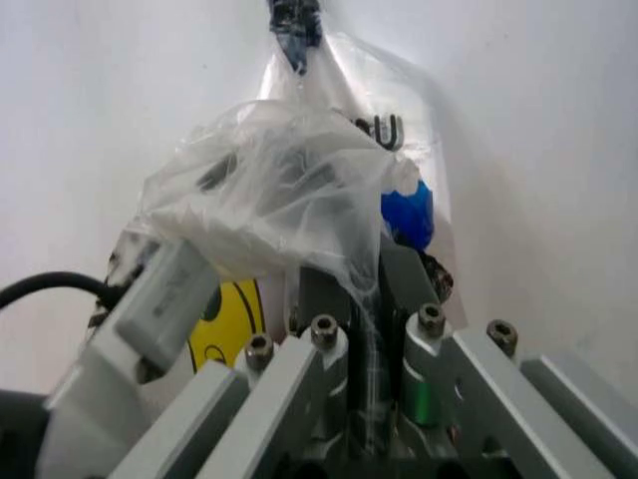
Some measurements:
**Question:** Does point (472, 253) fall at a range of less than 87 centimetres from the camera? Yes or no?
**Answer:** Yes

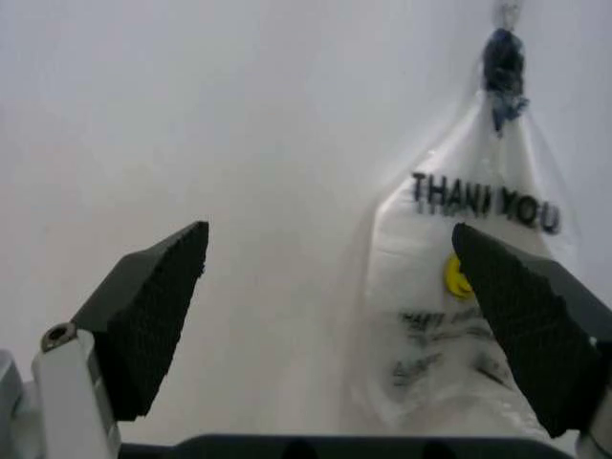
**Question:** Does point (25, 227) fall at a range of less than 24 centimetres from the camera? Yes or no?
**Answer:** No

